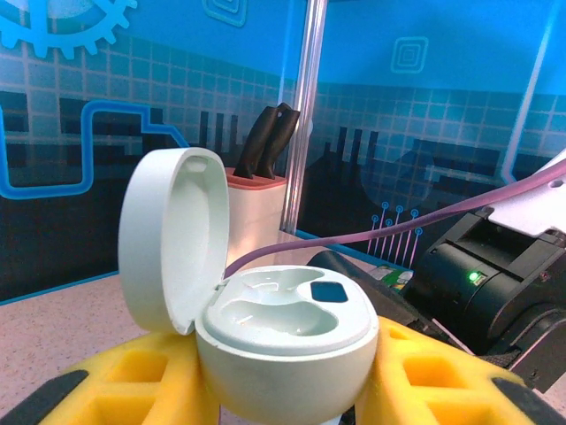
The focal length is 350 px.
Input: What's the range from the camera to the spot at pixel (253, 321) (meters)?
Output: 0.072m.
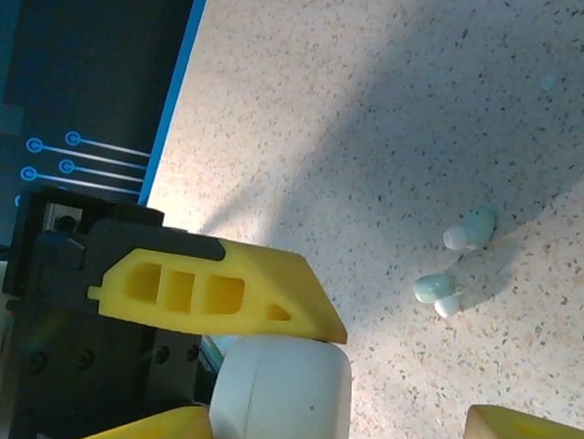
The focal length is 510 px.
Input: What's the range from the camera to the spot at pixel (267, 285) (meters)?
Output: 0.126m.
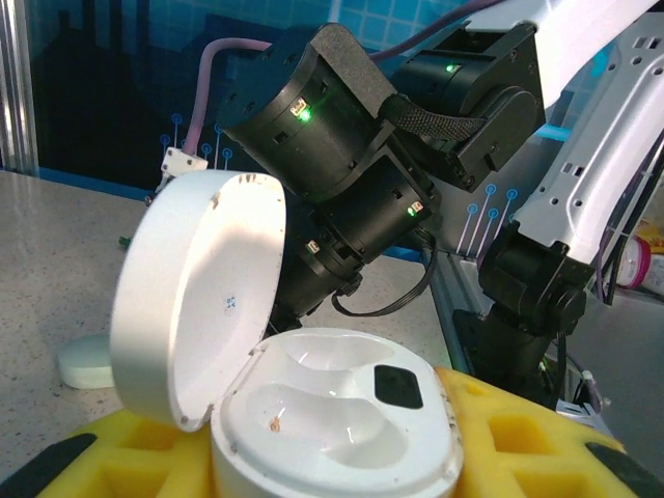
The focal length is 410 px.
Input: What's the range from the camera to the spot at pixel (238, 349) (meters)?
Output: 0.081m.
